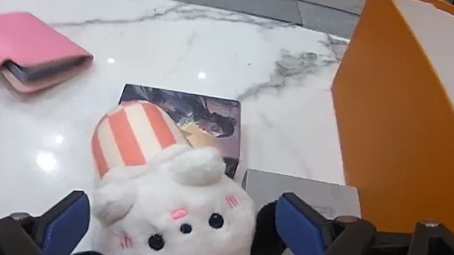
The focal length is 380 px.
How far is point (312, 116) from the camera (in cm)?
31.4
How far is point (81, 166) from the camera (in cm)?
25.2
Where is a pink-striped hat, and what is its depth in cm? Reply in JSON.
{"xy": [139, 129], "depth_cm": 19.4}
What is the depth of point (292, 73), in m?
0.355
